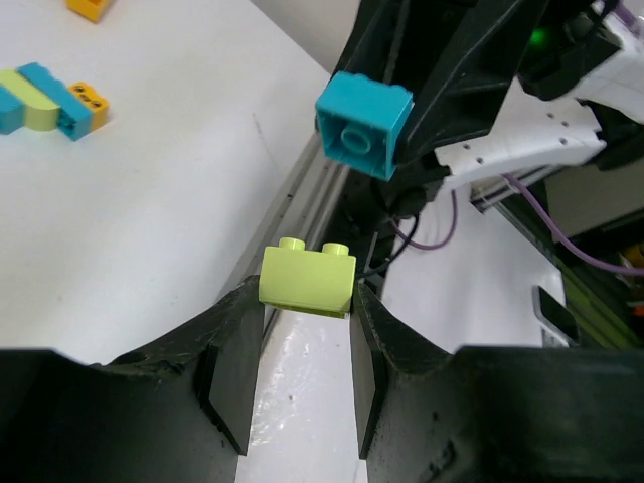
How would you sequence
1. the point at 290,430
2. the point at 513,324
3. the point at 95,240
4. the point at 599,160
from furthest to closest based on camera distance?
the point at 513,324
the point at 599,160
the point at 290,430
the point at 95,240

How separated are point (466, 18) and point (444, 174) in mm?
298

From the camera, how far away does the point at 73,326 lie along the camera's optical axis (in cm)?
31.2

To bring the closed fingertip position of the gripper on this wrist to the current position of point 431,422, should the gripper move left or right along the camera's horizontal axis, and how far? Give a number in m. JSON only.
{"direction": "right", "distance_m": 0.019}

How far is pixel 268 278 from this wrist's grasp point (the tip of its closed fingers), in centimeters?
1.9

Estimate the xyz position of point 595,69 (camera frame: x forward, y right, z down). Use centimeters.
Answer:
(29.0, 20.3, -13.0)

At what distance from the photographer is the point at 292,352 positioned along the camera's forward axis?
1.358 feet

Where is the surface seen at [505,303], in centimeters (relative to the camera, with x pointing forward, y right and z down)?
(72.3, 33.8, 10.7)

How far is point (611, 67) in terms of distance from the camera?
31.8 centimetres

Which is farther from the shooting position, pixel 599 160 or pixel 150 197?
pixel 599 160

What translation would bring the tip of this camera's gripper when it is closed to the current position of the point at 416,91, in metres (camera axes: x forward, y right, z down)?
(0.063, 0.057, -0.100)

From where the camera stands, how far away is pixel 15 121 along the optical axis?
335 mm

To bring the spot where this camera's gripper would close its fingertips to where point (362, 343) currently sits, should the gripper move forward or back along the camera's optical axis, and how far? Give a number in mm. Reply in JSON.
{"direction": "back", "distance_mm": 56}

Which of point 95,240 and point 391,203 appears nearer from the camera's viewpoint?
point 95,240

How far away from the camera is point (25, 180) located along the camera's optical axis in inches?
13.10

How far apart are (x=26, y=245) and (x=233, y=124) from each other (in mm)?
273

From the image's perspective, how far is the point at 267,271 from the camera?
13.6 cm

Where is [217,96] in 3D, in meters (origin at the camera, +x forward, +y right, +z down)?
(0.505, -0.134, -0.191)

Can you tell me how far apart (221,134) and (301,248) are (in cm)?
38.8

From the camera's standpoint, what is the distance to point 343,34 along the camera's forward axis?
26.59 inches

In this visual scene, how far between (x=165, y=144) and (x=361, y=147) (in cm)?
34.0

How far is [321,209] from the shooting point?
1.796ft

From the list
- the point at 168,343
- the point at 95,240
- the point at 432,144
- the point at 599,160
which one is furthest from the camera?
the point at 599,160

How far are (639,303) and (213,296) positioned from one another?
14.798 ft

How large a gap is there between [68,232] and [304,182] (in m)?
0.30

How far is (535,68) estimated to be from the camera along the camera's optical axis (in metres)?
0.28
